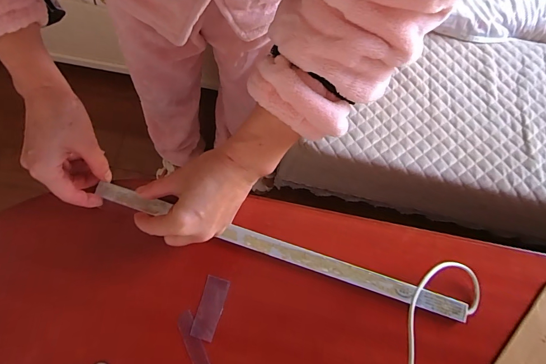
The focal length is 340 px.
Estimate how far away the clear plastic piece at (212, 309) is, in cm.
33.4
